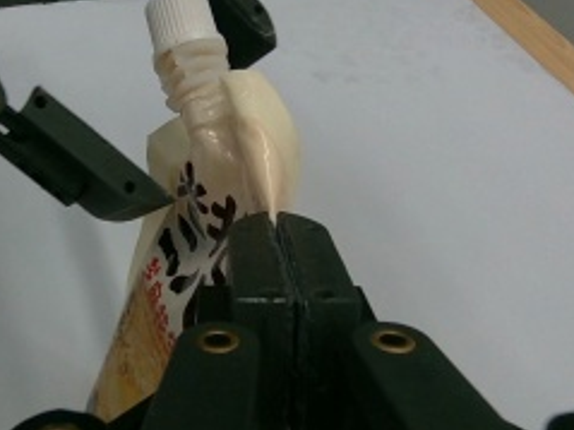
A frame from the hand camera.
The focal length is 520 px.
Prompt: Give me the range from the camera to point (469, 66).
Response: The camera is 40.9 cm from point (469, 66).

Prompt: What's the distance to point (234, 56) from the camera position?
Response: The camera is 16.8 cm from point (234, 56).

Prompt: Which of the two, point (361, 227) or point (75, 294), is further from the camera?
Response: It's point (361, 227).

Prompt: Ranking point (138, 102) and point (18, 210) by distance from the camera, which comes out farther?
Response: The more distant is point (138, 102).

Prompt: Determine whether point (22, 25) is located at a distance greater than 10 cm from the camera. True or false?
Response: true

